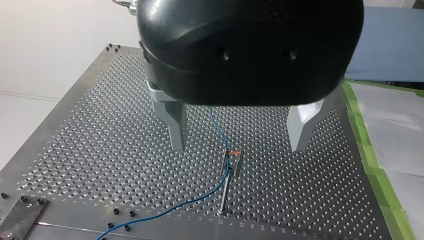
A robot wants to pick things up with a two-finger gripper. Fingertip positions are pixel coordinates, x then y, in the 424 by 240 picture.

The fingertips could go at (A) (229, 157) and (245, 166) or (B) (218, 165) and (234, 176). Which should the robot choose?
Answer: B

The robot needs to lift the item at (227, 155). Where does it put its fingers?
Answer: [[219, 175], [233, 177]]

